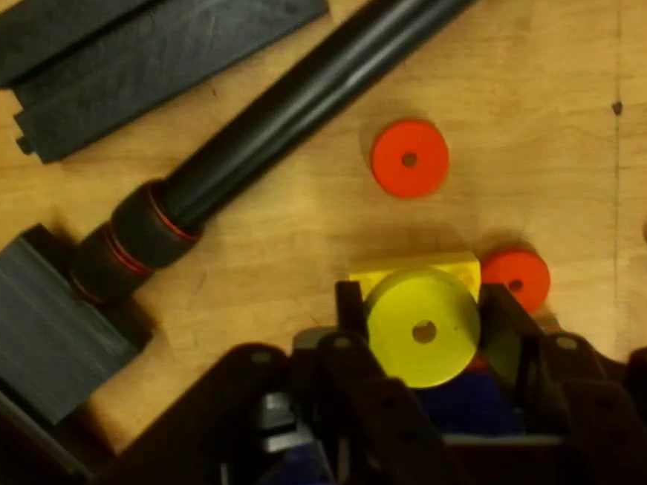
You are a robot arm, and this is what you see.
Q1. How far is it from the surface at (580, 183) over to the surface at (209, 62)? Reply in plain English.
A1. Straight-line distance, the surface at (580, 183) to the surface at (209, 62): 18.5cm.

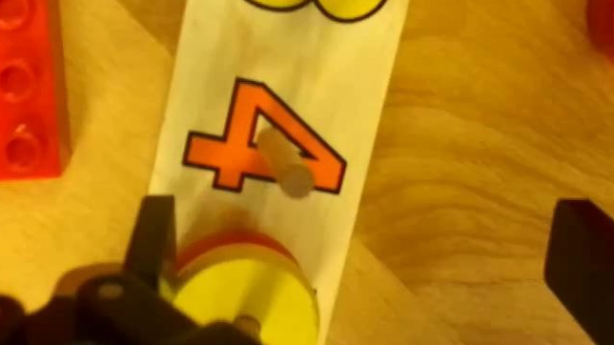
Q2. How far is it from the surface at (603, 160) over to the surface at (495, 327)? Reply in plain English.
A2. Straight-line distance, the surface at (603, 160) to the surface at (495, 327): 5.6cm.

